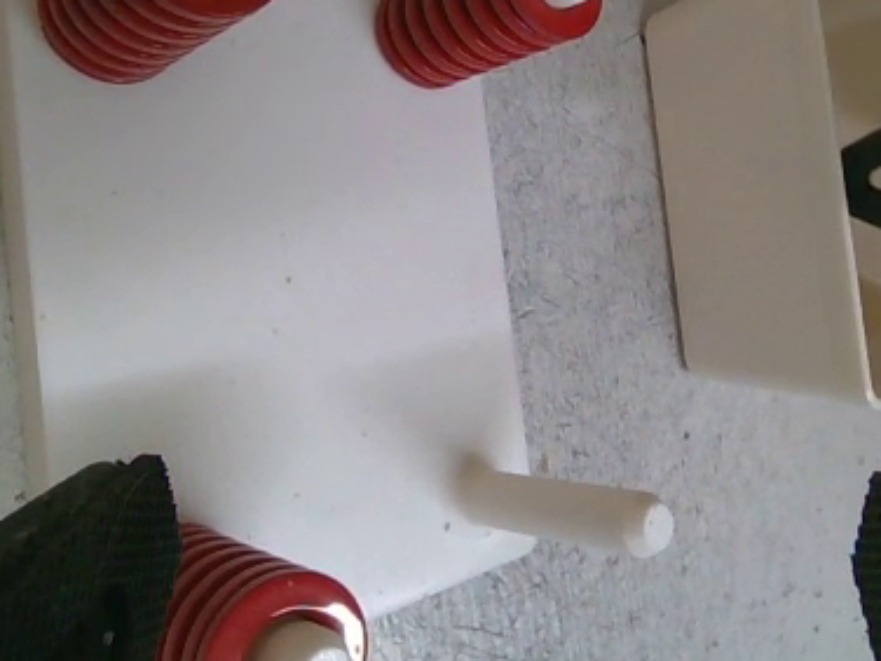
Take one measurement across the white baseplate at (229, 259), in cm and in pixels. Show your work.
Actual span ≈ 12.1 cm
Endpoints: (12, 281), (498, 234)
Span in the image = sqrt((498 - 12)^2 + (281 - 234)^2) = 488 px
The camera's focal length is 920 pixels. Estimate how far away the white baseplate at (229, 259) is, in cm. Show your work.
Depth = focal length * actual span / span in the image = 920 * 12.1 / 488 = 22.8 cm
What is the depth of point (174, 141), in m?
0.197
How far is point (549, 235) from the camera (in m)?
0.285
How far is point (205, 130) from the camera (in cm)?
20.2
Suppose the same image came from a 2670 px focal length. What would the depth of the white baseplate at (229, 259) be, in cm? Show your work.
Depth = focal length * actual span / span in the image = 2670 * 12.1 / 488 = 66.2 cm
